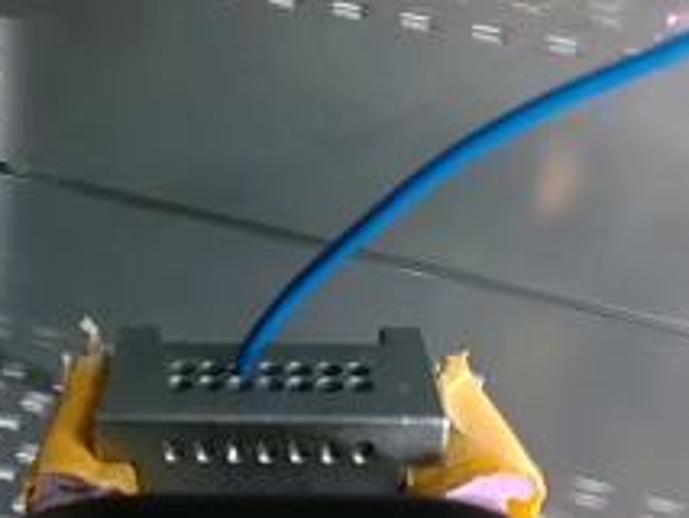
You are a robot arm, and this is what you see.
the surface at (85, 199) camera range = 12.3in
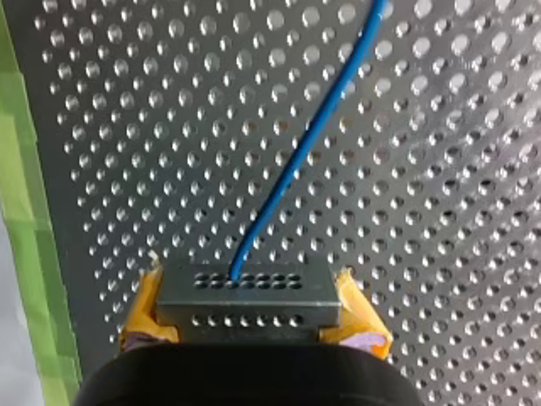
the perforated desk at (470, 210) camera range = 12.6in
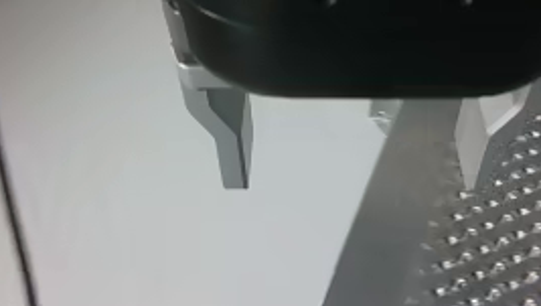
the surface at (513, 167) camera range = 16.9in
